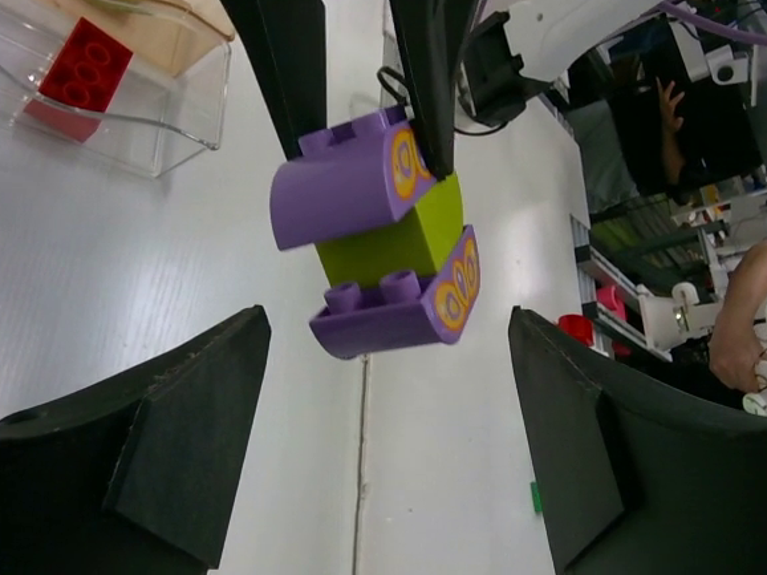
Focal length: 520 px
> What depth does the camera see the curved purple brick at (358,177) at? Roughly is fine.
12cm.
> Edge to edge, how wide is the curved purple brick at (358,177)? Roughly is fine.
4cm.
